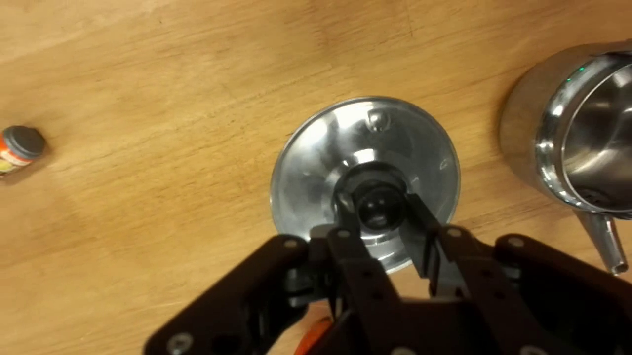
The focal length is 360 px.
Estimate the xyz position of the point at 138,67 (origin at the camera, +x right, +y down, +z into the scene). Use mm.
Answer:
(-134, -84, 273)

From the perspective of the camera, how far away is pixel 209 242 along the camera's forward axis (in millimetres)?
325

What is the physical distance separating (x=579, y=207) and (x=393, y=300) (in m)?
0.220

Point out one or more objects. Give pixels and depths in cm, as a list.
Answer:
- kettle (533,128): 24.0 cm
- small cylinder (22,143): 27.6 cm

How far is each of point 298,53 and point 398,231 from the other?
0.521 feet

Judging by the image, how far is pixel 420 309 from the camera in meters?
0.092

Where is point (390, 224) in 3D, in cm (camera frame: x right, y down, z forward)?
(3.4, 2.1, 16.6)

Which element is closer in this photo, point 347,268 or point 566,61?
point 347,268

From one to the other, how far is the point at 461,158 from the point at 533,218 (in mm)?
89

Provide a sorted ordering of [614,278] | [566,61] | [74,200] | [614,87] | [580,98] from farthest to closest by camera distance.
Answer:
[74,200] > [614,87] > [566,61] > [580,98] > [614,278]

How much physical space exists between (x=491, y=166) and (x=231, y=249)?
0.237 m

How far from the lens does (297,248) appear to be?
117 millimetres

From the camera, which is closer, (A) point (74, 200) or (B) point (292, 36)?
(B) point (292, 36)

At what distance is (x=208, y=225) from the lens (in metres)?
0.319

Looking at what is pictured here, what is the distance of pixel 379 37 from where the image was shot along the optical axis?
268mm

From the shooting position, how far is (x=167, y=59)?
10.67 inches

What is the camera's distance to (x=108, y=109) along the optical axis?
28.4 centimetres

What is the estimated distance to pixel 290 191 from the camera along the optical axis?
0.601 feet
